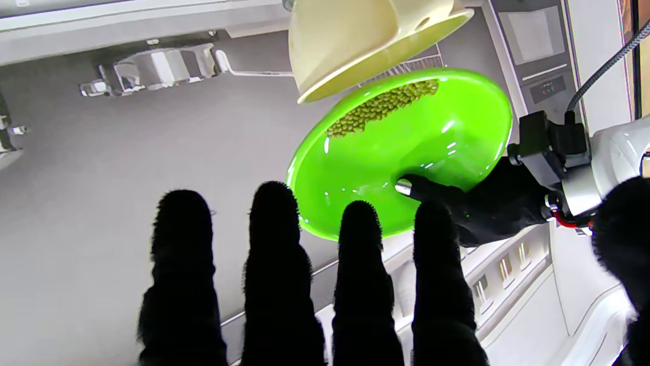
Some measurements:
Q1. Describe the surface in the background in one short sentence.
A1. It is a smooth, plain grey surface with metal fittings on it.

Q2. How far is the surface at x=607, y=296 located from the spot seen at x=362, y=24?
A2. About 118.0 centimeters, straight-line.

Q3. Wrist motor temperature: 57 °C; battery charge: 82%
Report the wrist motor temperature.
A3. 57 °C

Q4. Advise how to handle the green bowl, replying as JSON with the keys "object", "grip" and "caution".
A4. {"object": "green bowl", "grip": "hold it firmly by the rim", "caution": "keep it level so the contents don't spill"}

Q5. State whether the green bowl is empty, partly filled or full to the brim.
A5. Partly filled

